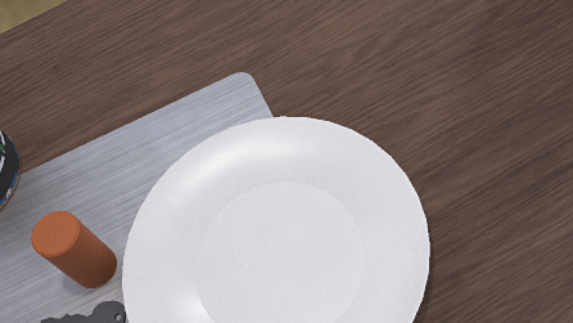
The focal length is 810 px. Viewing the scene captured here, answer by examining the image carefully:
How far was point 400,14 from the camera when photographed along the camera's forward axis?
21.43 inches

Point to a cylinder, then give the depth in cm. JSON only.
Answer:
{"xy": [73, 249], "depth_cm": 45.1}

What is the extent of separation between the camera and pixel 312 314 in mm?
459

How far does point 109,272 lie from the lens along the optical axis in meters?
0.492

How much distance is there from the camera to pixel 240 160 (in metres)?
0.503

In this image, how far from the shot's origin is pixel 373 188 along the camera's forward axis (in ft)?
1.565

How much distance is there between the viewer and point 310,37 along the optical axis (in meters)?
0.550

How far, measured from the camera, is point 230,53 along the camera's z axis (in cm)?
55.6

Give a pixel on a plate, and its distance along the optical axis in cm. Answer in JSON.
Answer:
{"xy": [275, 265], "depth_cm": 47.6}

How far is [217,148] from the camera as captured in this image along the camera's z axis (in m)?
0.505
